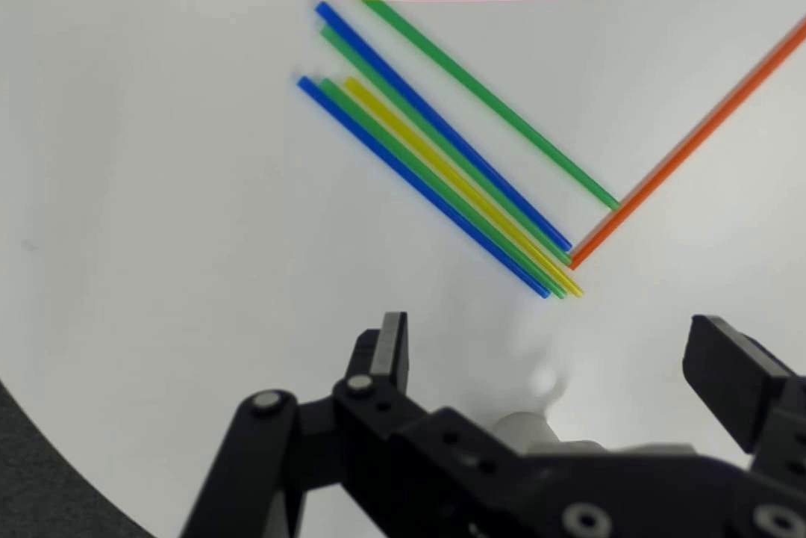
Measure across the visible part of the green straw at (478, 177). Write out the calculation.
Physical span: about 25.4 cm
Endpoints: (323, 28), (568, 264)
Span in the image = sqrt((568 - 323)^2 + (264 - 28)^2) = 340 px
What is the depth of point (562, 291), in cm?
43.5
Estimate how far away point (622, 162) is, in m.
0.394
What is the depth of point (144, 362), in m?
0.405
